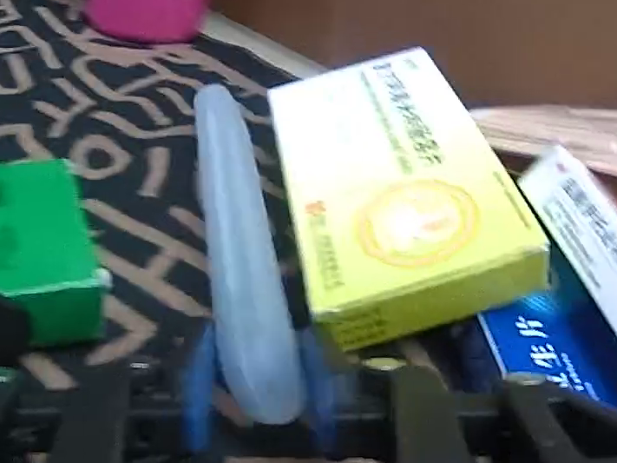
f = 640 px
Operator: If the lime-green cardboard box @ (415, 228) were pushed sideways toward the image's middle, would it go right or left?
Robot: Left
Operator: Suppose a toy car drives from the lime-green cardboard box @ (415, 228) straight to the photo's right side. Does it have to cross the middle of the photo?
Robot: No
